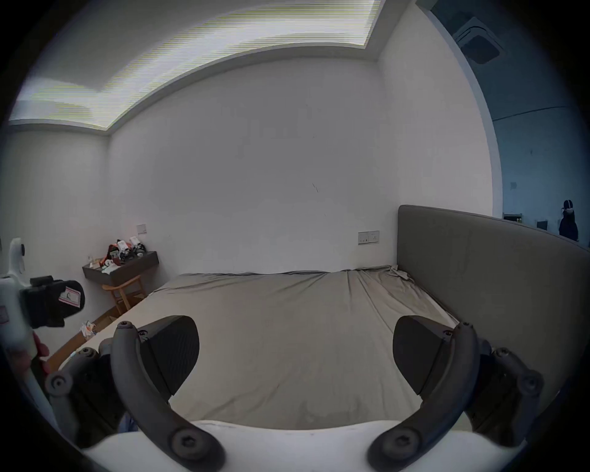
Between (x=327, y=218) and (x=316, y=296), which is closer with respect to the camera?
(x=316, y=296)

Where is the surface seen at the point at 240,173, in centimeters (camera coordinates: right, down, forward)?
(-41.2, -48.0, 123.9)

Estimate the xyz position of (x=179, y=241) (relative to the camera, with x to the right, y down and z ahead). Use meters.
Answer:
(-1.069, 0.046, 1.394)

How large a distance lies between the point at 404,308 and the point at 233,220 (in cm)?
130.9

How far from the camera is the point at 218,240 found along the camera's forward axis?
1367 mm

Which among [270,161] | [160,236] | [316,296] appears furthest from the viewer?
[160,236]

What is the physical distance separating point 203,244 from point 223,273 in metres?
0.305

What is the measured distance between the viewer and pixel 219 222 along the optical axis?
52.44 inches

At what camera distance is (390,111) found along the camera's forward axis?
3.440ft

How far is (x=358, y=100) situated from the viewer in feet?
3.464

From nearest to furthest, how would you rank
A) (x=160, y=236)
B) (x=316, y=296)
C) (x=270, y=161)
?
1. (x=316, y=296)
2. (x=270, y=161)
3. (x=160, y=236)

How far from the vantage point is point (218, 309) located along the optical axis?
3.010ft

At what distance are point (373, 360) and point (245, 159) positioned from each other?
1434 millimetres

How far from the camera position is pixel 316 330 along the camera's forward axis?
72.3cm

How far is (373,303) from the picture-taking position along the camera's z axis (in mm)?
861

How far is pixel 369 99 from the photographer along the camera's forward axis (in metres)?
1.043

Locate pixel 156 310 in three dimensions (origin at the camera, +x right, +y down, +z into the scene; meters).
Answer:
(-0.902, 0.485, 0.839)

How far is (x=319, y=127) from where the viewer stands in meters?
1.133

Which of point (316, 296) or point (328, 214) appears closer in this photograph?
point (316, 296)

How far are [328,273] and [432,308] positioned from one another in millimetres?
794

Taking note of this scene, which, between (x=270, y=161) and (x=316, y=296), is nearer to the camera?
(x=316, y=296)

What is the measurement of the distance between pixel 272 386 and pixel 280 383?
0.029 metres

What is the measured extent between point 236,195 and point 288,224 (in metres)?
0.464
